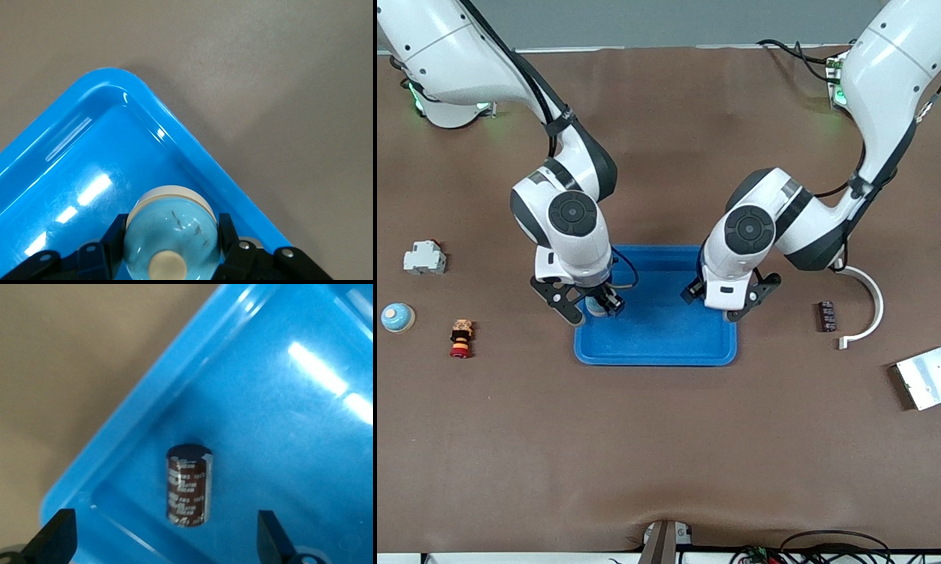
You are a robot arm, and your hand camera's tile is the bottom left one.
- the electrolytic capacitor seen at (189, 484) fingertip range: 3.0 cm.
